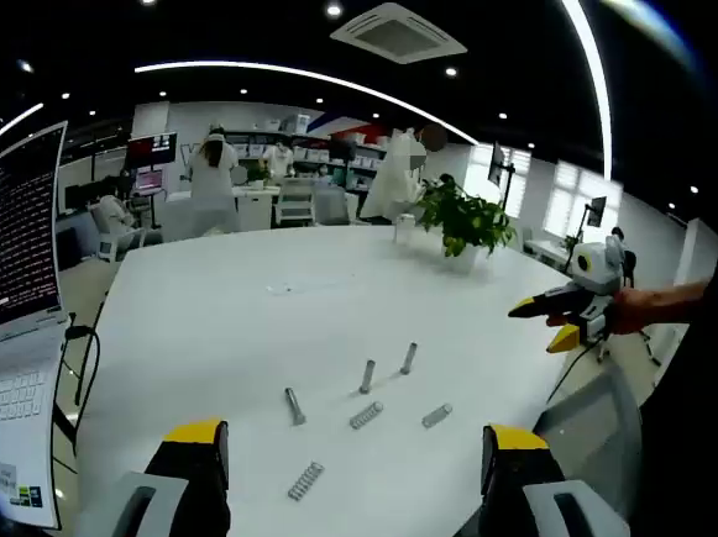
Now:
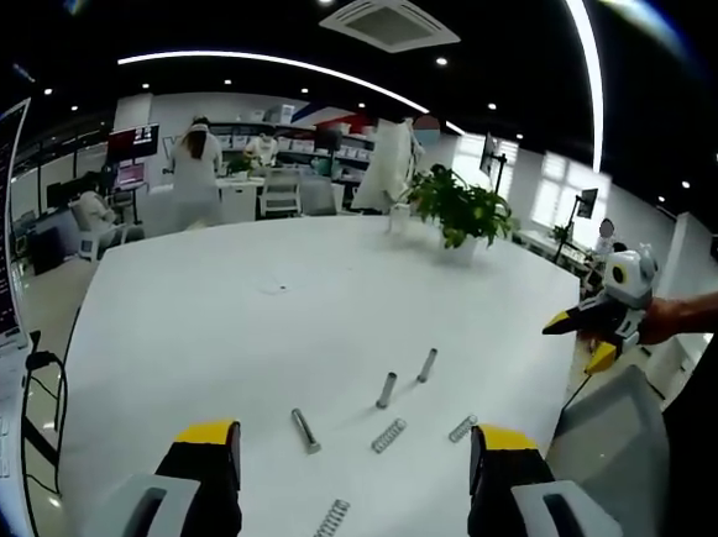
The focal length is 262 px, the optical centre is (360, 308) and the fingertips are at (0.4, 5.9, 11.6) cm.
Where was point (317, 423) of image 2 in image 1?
[305, 402]
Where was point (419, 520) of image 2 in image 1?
[384, 490]
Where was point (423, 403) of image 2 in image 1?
[403, 390]
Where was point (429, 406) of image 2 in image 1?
[408, 394]
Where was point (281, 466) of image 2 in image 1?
[269, 434]
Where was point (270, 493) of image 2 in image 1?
[257, 455]
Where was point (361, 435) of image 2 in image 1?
[341, 413]
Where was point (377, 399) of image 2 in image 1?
[360, 385]
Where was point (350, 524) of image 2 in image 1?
[321, 484]
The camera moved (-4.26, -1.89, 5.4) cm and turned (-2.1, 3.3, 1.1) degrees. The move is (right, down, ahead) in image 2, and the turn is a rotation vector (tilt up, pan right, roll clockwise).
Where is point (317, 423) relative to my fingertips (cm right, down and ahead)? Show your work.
In image 1: (305, 402)
Lens distortion: too large to triangulate
Depth by eye ≈ 28.6 cm
Right of the camera ≈ -5.1 cm
Down from the camera ≈ 13.7 cm
From the fingertips = (right, down, depth) - fingertips = (-5.1, 13.7, 28.6) - (0.4, 5.9, 11.6) = (-5.5, 7.8, 17.0) cm
Would the fingertips close on that exact spot? no
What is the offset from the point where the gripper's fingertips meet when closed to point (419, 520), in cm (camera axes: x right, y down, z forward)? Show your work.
In image 1: (384, 490)
Lens distortion: too large to triangulate
Depth by eye ≈ 19.4 cm
Right of the camera ≈ 5.9 cm
Down from the camera ≈ 21.3 cm
From the fingertips = (right, down, depth) - fingertips = (5.9, 21.3, 19.4) - (0.4, 5.9, 11.6) = (5.5, 15.4, 7.8) cm
Would the fingertips close on that exact spot? no
